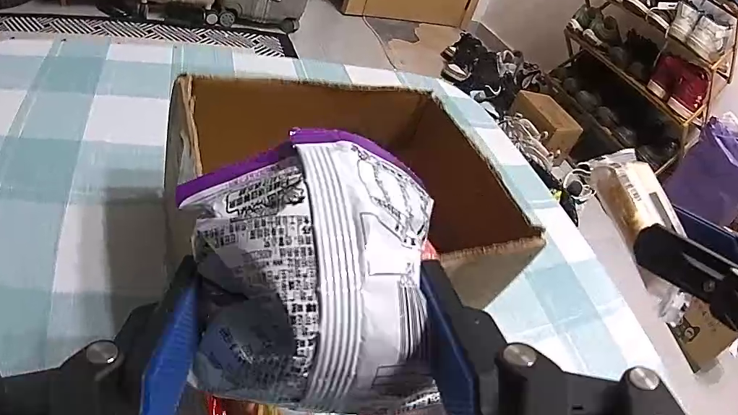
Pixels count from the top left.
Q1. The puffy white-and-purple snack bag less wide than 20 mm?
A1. No.

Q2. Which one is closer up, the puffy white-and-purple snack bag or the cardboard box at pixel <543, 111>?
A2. The puffy white-and-purple snack bag.

